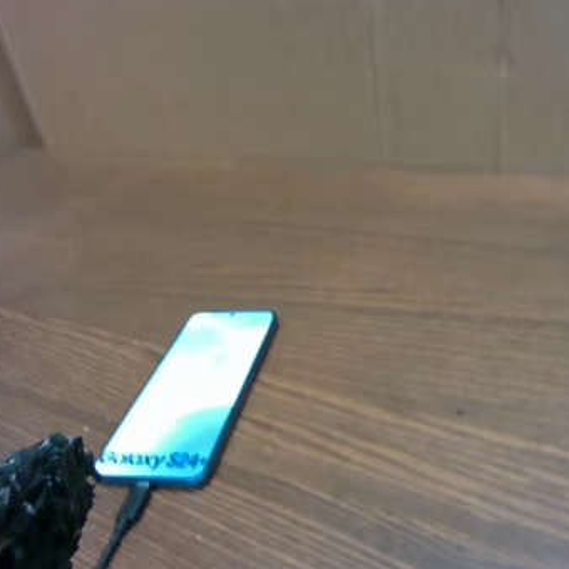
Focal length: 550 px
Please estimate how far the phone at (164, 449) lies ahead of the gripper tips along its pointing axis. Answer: 0.179 meters
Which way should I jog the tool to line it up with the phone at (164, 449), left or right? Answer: Left
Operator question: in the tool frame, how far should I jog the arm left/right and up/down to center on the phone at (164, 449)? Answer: 0.117 meters to the left, then 0.163 meters down
